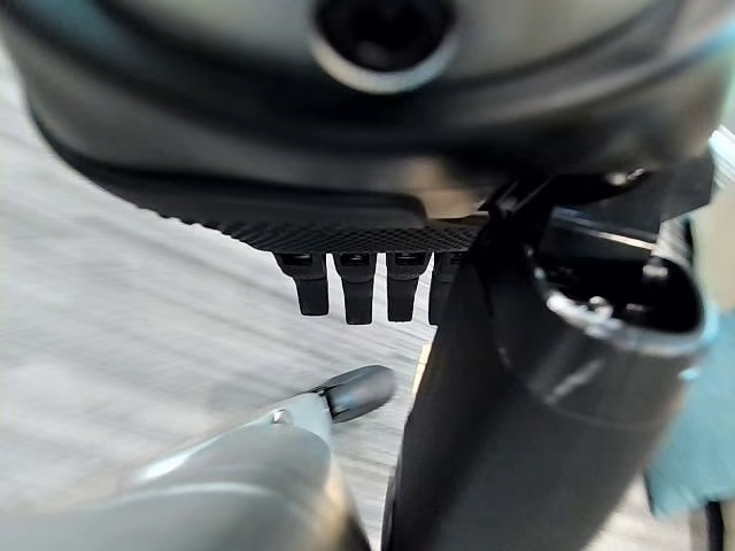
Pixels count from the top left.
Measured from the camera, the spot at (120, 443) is 20.1 inches away.
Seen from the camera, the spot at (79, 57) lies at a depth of 1.7 inches.
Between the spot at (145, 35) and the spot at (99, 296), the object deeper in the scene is the spot at (99, 296).
